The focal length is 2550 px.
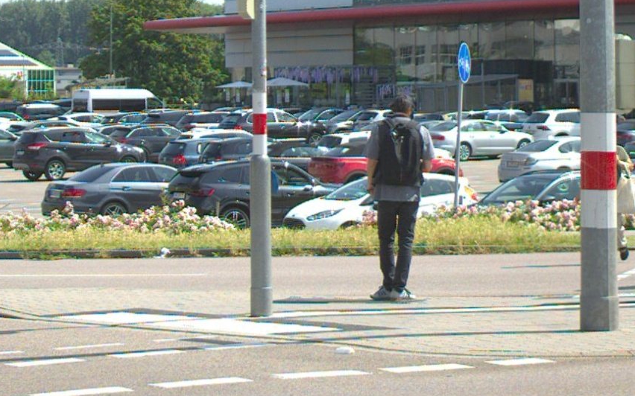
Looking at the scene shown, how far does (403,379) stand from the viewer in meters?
14.2

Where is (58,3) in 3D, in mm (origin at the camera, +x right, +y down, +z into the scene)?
(-2382, -1779, 23359)

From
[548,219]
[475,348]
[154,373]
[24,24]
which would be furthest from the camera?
[548,219]

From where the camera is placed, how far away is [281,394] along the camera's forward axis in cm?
1360

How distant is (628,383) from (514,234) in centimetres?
1912

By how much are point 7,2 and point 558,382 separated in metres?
10.4

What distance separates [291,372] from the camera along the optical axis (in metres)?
14.6

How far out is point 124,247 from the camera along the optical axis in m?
34.8

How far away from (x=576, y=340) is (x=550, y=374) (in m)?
1.94

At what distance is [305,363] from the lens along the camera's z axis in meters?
15.1

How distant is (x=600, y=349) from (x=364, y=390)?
266 centimetres

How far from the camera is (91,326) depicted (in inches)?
759

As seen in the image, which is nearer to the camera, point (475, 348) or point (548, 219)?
point (475, 348)

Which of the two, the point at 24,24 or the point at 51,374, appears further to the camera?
the point at 24,24

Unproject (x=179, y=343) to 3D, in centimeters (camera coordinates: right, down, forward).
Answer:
(-92, 96, 1707)

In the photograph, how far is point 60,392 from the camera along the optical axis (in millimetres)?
13865

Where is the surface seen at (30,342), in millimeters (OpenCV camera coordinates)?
(-1991, 999, 17731)

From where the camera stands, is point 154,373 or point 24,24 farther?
point 24,24

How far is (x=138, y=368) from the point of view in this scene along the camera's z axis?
49.9ft

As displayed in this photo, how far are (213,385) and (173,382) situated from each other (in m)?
0.41

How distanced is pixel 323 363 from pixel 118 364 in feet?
4.21

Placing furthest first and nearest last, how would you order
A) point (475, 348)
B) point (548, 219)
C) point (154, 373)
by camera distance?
1. point (548, 219)
2. point (475, 348)
3. point (154, 373)

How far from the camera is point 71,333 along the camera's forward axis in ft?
60.2
